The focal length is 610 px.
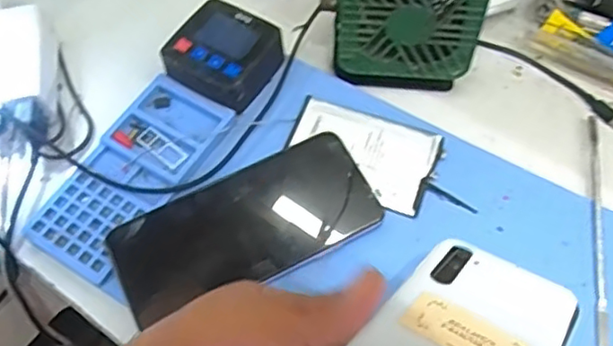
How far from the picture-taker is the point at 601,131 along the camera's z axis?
1.412 ft

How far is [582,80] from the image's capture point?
0.466 metres

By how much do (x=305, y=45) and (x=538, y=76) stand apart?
0.604 ft

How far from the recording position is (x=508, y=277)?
30.4 centimetres

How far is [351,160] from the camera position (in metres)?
0.409

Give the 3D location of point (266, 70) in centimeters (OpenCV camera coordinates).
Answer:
(-3.0, -7.6, 44.9)

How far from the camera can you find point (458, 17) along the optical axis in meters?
0.401

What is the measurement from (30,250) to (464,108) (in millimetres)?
324

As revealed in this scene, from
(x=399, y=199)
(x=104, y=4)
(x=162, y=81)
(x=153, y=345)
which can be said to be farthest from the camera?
(x=104, y=4)

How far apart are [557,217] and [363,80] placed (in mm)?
171

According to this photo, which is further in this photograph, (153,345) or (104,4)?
(104,4)

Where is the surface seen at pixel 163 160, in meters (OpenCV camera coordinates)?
(-0.100, -0.009, 0.423)

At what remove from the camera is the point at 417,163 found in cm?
41.6

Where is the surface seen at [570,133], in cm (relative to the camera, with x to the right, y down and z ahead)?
(19.1, -2.9, 43.7)

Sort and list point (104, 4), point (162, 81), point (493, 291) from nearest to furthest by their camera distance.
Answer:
1. point (493, 291)
2. point (162, 81)
3. point (104, 4)

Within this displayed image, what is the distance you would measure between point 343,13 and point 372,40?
0.030m

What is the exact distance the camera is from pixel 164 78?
1.483ft

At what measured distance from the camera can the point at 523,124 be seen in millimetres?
446

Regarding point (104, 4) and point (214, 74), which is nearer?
point (214, 74)

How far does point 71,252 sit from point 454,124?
28.1cm

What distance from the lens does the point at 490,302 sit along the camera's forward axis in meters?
0.283

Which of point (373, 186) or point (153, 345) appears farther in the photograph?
point (373, 186)
